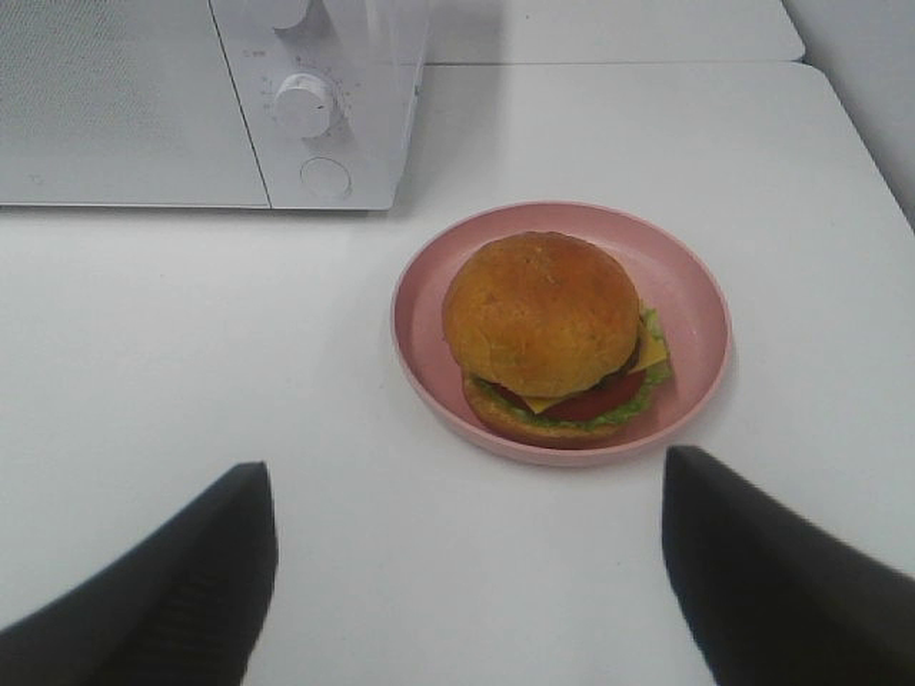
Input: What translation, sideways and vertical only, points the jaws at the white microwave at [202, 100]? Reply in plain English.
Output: The gripper is lined up with the white microwave at [202, 100] once it moves 16.0 cm left and 3.6 cm up.
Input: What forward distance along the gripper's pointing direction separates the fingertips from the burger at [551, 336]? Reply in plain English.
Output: Counting only the direction the gripper points, the burger at [551, 336] is ahead of the jaw tips by 22.2 cm.
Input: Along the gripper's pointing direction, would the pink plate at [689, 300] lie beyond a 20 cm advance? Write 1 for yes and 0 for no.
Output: 1
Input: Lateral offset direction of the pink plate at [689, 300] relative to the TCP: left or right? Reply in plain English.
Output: To reach the pink plate at [689, 300], the hand has to go right.
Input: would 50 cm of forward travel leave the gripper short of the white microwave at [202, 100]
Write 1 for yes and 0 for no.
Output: 0
